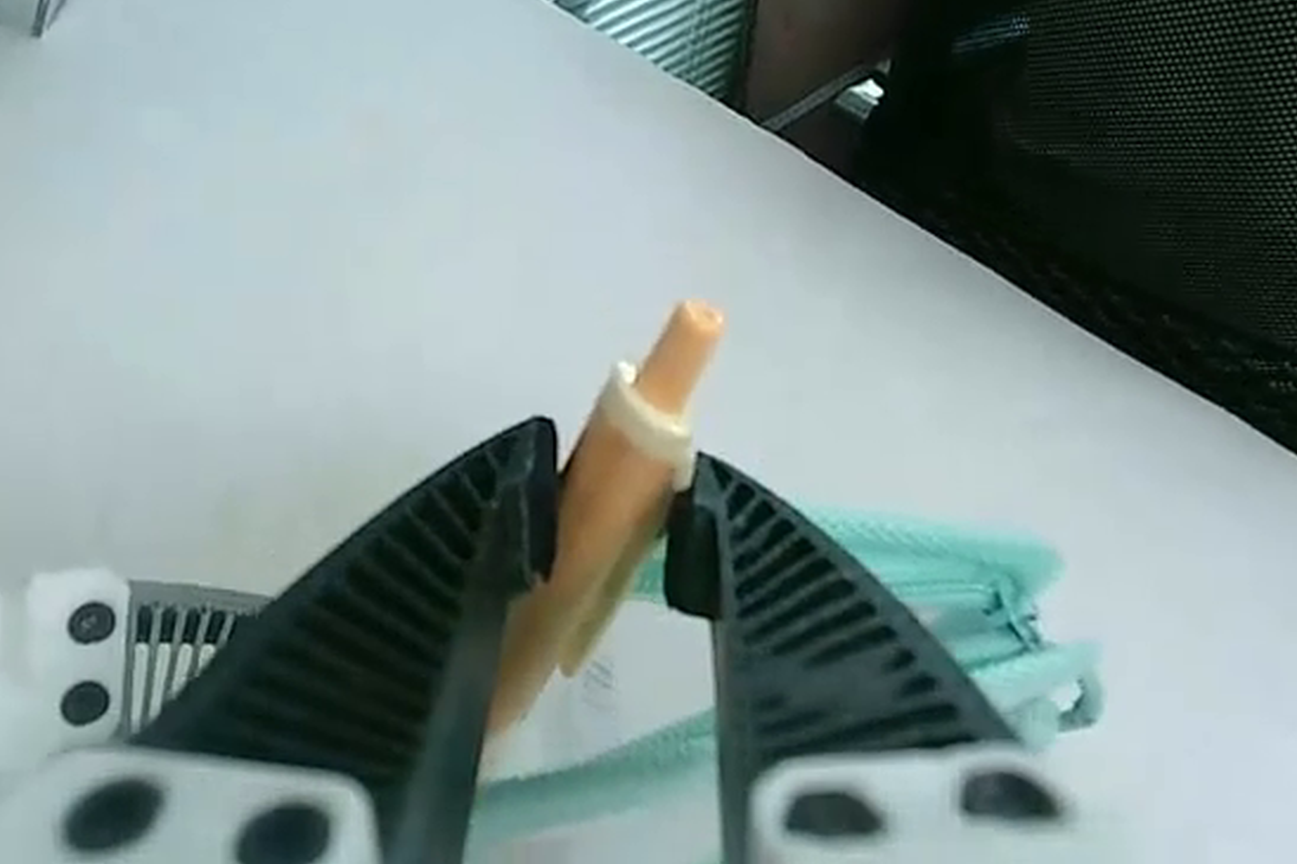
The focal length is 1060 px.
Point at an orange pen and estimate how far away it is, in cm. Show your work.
Position in the image: (673, 351)
Endpoints: (562, 503), (652, 545)
Size in the image = √((652 − 562)² + (545 − 503)²) = 99 px
Real size ≈ 1.3 cm
Depth = focal length × real size / size in the image = 1060 × 1.3 / 99 = 13.9 cm
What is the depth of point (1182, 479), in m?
0.414
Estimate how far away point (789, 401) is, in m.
0.407
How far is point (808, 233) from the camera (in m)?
0.468
